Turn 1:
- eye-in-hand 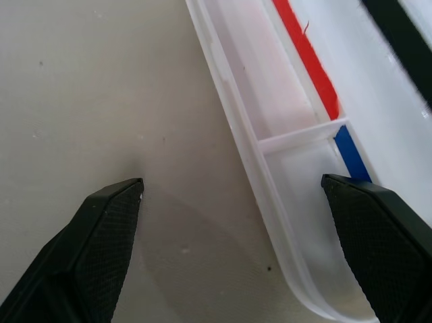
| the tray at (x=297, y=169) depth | 4.1 in |
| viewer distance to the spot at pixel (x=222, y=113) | 4.7 in |
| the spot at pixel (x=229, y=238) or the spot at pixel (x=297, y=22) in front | the spot at pixel (x=229, y=238) |
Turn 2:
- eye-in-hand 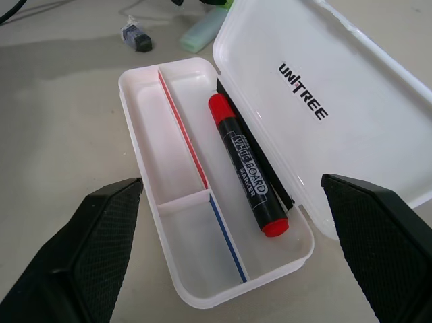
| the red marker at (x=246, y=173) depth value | 6.5 in |
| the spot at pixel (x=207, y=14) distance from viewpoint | 11.6 in |
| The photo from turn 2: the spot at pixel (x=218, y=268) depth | 5.7 in |
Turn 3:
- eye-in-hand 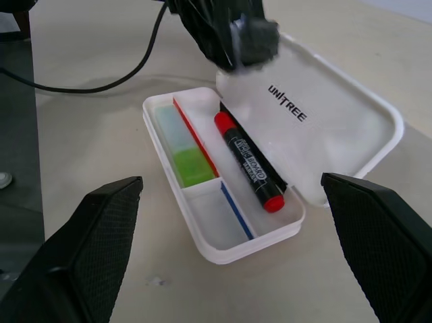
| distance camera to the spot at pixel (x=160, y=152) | 8.9 in |
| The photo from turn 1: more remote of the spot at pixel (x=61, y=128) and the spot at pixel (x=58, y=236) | the spot at pixel (x=61, y=128) |
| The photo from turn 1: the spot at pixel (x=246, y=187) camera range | 4.2 in |
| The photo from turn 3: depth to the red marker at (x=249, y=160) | 8.4 in |
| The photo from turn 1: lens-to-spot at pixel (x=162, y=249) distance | 3.9 in |
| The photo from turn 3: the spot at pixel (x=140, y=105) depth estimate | 11.6 in |
